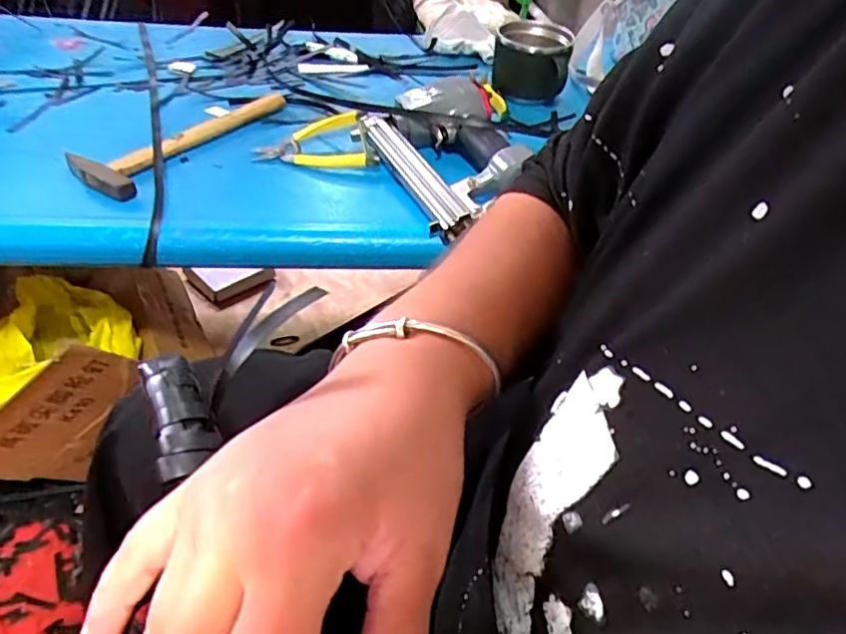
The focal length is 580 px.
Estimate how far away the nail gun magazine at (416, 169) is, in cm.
61.6
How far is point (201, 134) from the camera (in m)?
0.666
